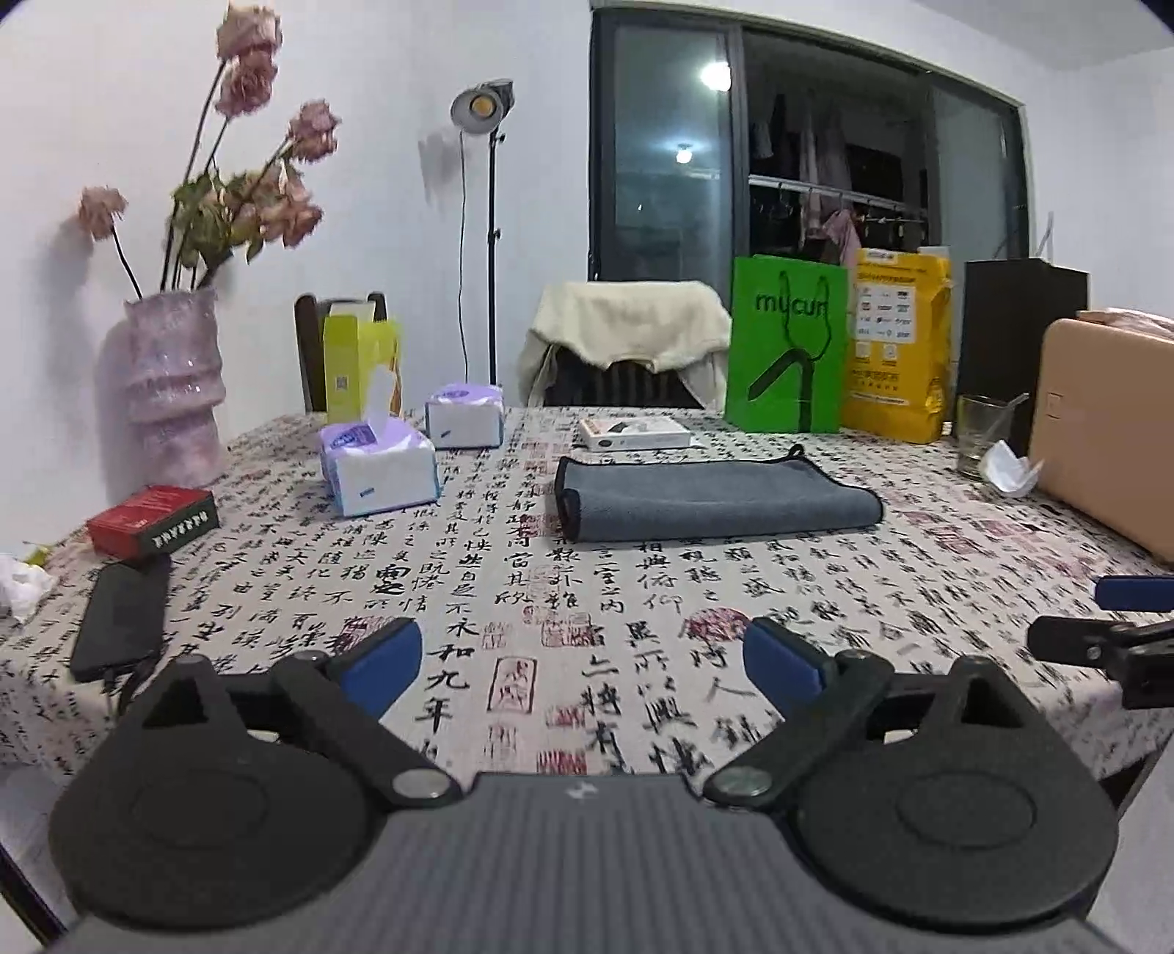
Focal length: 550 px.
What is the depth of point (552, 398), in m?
1.631
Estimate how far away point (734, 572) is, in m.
0.388
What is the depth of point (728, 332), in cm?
156.5
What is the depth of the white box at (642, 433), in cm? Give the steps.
Actual span ≈ 14.1 cm
Opposite edges: (580, 436), (689, 431)
Span in the image = √((689 − 580)² + (436 − 431)²) = 109 px
Distance from the camera = focal length × actual span / span in the image = 550 × 14.1 / 109 = 71.1 cm
